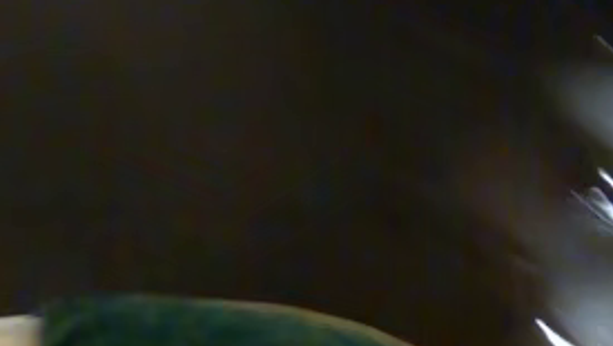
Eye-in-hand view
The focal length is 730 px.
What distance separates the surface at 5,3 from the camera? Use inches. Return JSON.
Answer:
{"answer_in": 3.4}
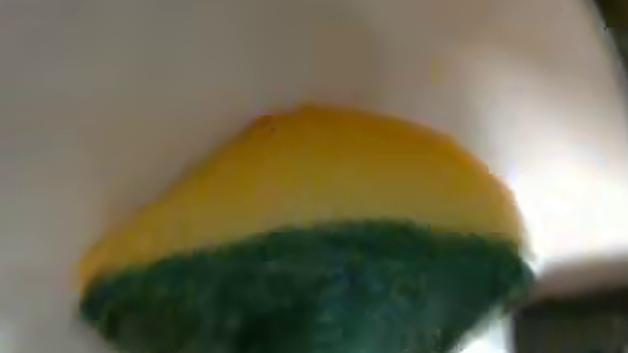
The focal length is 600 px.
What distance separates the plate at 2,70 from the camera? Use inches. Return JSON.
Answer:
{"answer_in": 2.9}
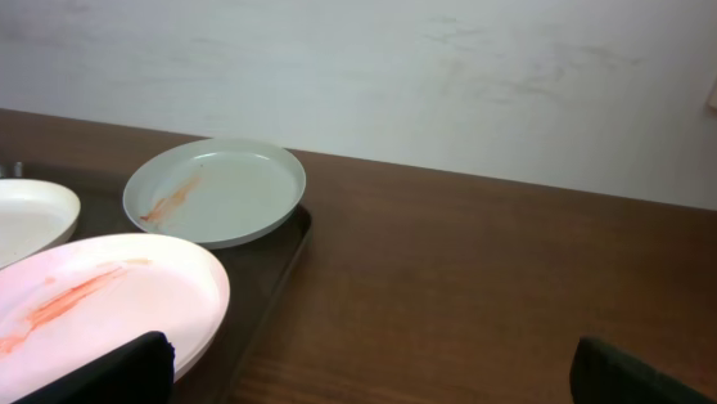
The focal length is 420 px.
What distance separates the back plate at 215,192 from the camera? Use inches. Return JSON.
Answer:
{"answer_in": 19.8}
